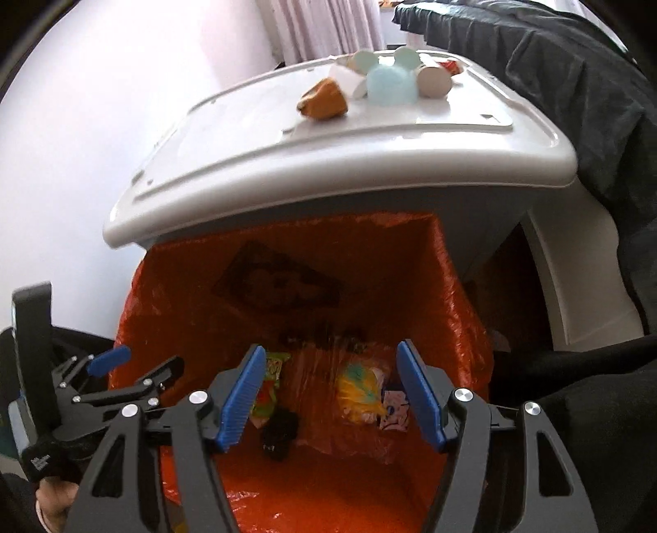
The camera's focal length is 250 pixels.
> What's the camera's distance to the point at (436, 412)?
7 centimetres
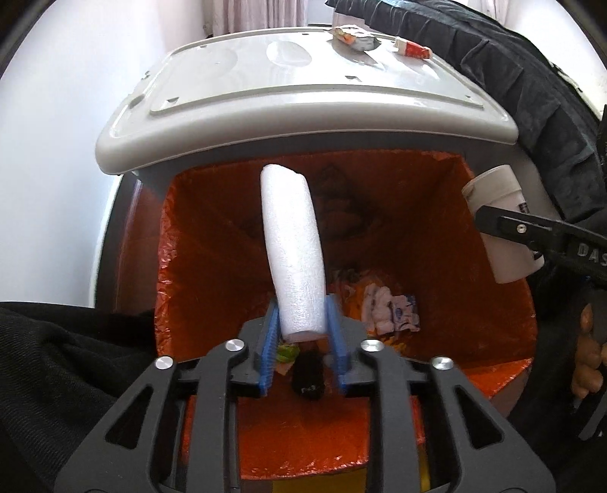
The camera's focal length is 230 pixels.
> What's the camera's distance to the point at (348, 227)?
35 centimetres
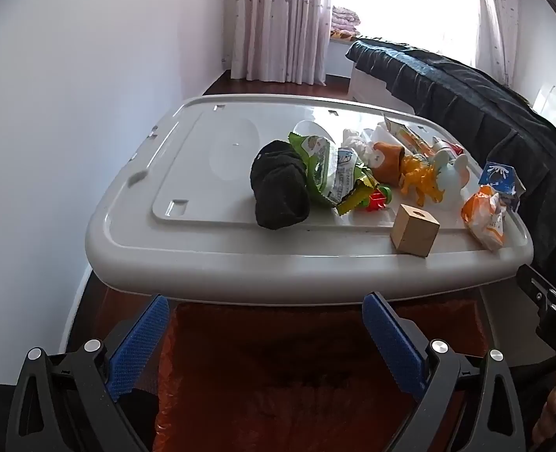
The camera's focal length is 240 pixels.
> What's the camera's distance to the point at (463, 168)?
26 centimetres
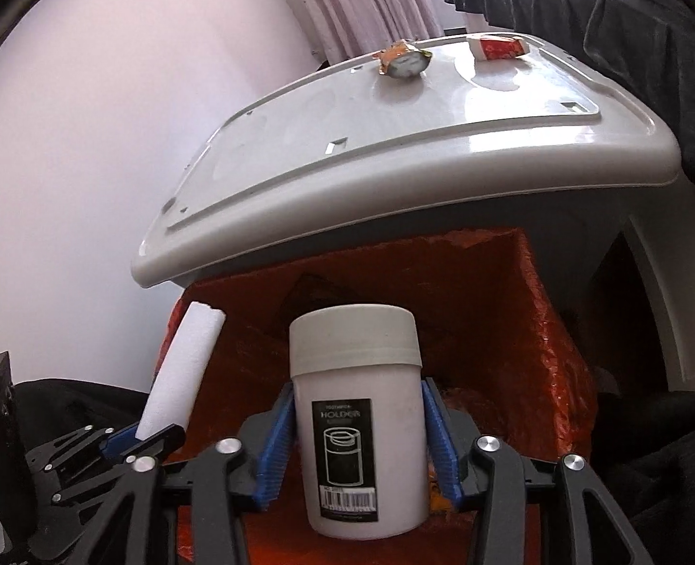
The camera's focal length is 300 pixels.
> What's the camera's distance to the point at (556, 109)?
18 centimetres
